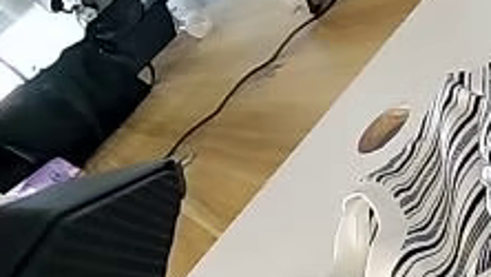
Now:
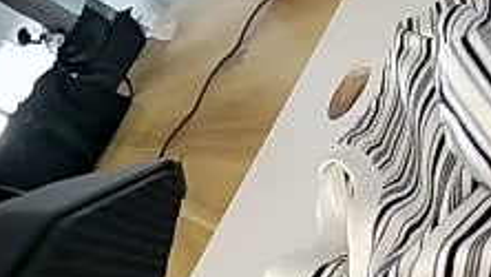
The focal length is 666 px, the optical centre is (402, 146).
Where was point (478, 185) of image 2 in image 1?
out of view
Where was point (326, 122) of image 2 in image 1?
[355, 155]
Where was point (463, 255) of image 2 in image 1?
out of view
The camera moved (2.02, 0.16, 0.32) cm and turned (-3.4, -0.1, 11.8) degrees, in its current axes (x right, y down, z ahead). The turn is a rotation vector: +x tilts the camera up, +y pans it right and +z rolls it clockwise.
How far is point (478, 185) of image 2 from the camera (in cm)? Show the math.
In image 1: out of view, so can't triangulate
Depth by eye ~ 27.6 cm
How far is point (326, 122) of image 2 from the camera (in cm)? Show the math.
In image 1: (355, 155)
Lens distortion: small
Without the rotation = (355, 155) rotated by (3.4, 0.1, -11.8) degrees = (355, 125)
Shift in x = 355 - 326 = 29 px
Pixels from centre = 355 - 402 = -47 px
Depth = (focal length * move right - pixels from centre * move ahead) / shift = (666 * 2.02 - (-47) * 0.32) / 29 = (1345.32 - (-15.04)) / 29 = 1360.36 / 29 = 46.9 cm
